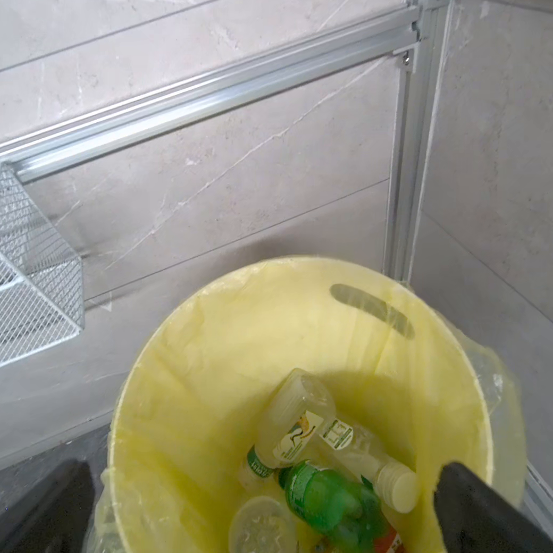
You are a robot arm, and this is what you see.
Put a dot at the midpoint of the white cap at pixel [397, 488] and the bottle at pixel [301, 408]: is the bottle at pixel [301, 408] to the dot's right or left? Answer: left
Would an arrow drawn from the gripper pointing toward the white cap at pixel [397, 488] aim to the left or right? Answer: right
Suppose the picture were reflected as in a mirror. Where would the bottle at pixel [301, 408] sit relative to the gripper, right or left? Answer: left
